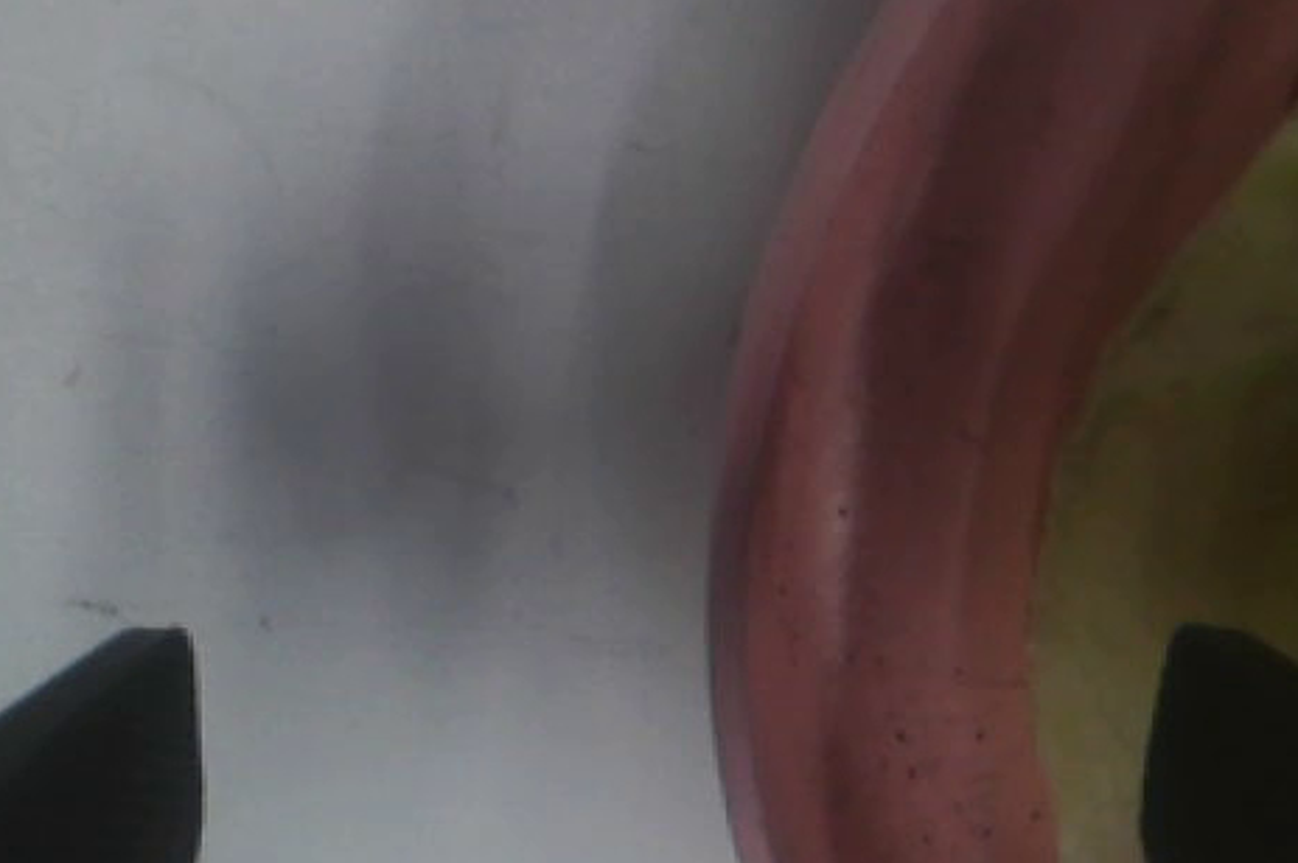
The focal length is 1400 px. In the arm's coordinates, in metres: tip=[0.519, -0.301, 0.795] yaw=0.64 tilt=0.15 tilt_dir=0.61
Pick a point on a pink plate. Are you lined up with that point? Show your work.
Pink plate: at (1119, 12)
Where the gripper would land: (621, 510)
Offset right in the image: about 0.047 m
Offset up in the image: about 0.056 m
Image right, in the arm's axes = (cos(yaw), sin(yaw)) = (cos(0.64), sin(0.64)) = (0.802, 0.597)
Image up, in the arm's axes = (-sin(yaw), cos(yaw)) = (-0.597, 0.802)
Move = offset right * image right + offset up * image up = 0.047 * (0.802, 0.597) + 0.056 * (-0.597, 0.802) = (0.004, 0.073) m
Target = tip + move = (0.519, -0.301) + (0.004, 0.073) = (0.523, -0.228) m
Length of the move = sqrt(0.004^2 + 0.073^2) = 0.073 m
Lined up (within 0.02 m)? 0.073 >= 0.02, so no
